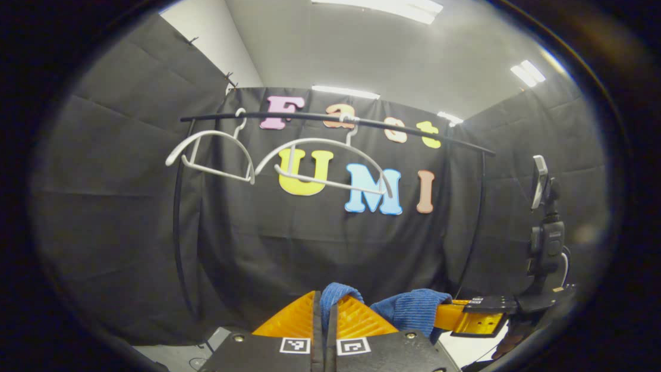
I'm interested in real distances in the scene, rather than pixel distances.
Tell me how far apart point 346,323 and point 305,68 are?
3.075 m

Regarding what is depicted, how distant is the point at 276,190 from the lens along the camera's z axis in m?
0.985

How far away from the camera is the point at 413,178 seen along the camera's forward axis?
1.086 meters

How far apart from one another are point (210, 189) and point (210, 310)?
891 mm

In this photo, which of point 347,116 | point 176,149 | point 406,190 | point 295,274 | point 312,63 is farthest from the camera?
point 312,63

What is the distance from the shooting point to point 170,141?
0.744 meters

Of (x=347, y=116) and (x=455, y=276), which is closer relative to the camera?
(x=347, y=116)

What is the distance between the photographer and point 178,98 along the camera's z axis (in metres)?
0.728

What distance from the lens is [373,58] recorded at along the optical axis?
1.934m

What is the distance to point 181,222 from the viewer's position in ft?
2.497

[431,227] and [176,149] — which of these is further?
[431,227]

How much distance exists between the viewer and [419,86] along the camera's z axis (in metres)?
2.218

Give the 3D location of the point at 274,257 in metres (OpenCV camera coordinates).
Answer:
(-0.281, 0.412, 0.876)

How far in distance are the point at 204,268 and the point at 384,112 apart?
161.9 centimetres

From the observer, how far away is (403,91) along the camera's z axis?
2.448 m

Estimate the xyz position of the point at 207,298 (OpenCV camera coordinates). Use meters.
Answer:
(-0.746, 0.773, 0.778)

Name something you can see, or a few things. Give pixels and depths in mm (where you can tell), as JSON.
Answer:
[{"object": "stand", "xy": [540, 183]}, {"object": "black rail", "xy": [414, 131], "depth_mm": 457}, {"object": "blue ribbed garment", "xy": [412, 312]}]

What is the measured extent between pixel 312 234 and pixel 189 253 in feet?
2.347
